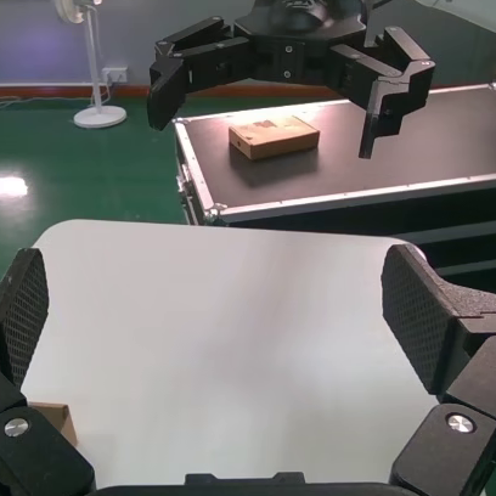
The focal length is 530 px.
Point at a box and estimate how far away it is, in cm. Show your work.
Location: (263, 139)
Endpoints: (232, 144), (317, 131)
Size in the image = √((317 - 232)² + (144 - 131)²) = 86 px
True size ≈ 27.5 cm
Distance = focal length × true size / size in the image = 530 × 27.5 / 86 = 169.5 cm
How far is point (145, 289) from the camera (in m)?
0.717
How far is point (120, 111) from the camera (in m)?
3.558
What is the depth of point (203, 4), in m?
3.387
